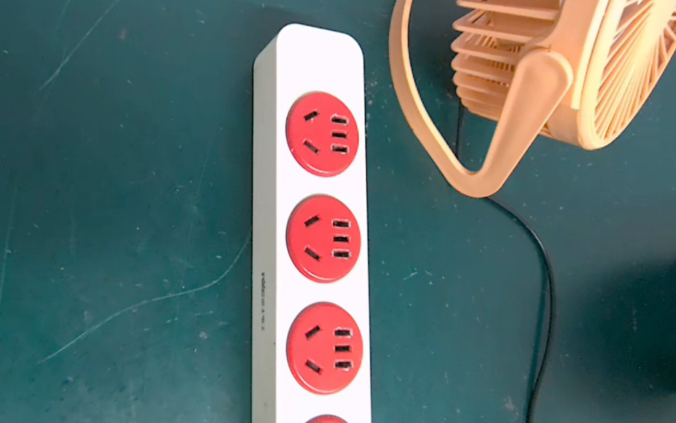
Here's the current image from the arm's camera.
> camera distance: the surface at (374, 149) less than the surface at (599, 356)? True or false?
true
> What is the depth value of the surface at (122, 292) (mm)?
approx. 194 millimetres
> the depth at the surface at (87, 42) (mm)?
approx. 203 millimetres
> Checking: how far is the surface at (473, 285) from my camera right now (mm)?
approx. 291 millimetres
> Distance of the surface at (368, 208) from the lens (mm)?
approx. 264 millimetres
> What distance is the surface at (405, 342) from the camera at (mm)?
approx. 262 millimetres
